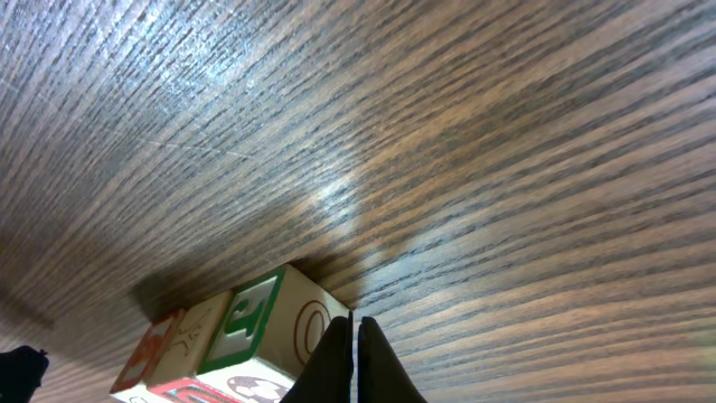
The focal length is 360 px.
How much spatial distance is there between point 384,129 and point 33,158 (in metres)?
0.093

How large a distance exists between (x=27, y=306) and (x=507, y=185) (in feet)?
0.670

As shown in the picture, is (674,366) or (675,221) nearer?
(675,221)

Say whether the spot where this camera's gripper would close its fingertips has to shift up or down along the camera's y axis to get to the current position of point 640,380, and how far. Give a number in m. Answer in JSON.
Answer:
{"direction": "down", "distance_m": 0.024}

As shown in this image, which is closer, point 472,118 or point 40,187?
point 472,118

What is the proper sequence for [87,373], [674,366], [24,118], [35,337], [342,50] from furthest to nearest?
[87,373] > [35,337] > [674,366] > [24,118] > [342,50]

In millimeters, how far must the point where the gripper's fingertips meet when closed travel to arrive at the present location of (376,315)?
24

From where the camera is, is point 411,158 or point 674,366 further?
point 674,366

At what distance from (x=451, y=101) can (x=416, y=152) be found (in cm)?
1.3

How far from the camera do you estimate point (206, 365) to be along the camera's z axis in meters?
0.099

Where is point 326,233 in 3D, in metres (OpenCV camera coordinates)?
(-0.007, 0.009, 0.095)

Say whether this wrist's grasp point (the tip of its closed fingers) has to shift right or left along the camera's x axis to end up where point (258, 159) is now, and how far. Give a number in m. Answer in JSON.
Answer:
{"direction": "left", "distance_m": 0.021}

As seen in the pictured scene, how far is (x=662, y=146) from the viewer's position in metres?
0.064

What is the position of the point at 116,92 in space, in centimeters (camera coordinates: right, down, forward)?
(-5.0, -2.3, 7.6)

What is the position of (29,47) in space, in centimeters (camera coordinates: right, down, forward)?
(-6.5, -3.1, 7.2)

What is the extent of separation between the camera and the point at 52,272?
0.135 metres

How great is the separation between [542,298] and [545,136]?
0.170 feet

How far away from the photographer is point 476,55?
5.9 centimetres

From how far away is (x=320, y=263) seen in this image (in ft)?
0.340

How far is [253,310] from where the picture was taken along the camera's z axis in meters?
0.102

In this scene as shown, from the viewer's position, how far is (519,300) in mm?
100

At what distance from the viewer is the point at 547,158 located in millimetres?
70

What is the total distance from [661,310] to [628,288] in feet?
0.045

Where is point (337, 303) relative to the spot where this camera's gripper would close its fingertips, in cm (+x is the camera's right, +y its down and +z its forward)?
(-0.5, -0.3, 1.8)

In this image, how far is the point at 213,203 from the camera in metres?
0.094

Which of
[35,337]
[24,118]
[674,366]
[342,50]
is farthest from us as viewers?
[35,337]

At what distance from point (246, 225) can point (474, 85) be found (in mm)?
67
